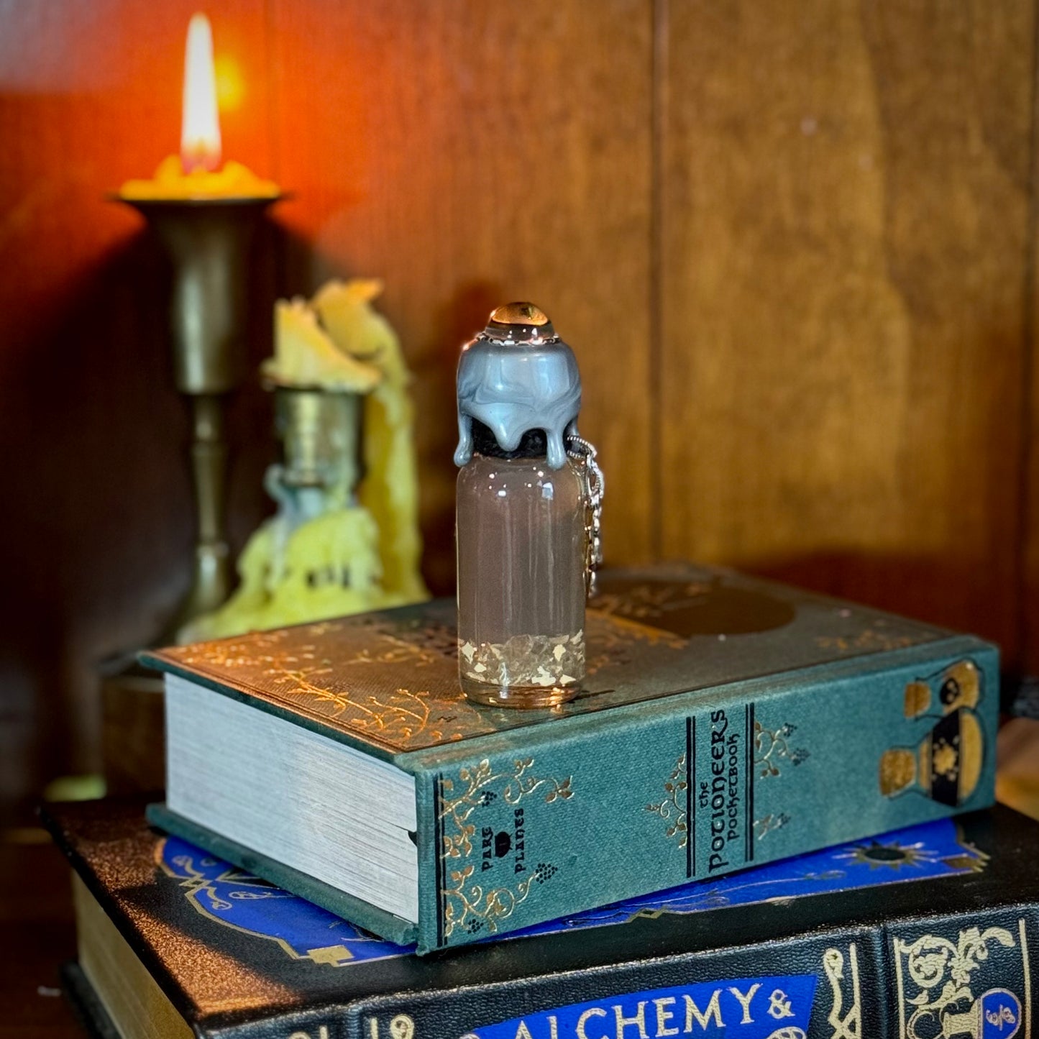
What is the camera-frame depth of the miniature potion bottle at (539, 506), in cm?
61.1
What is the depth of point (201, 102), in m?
0.744
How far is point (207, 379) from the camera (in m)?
0.756
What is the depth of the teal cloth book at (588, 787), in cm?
62.2
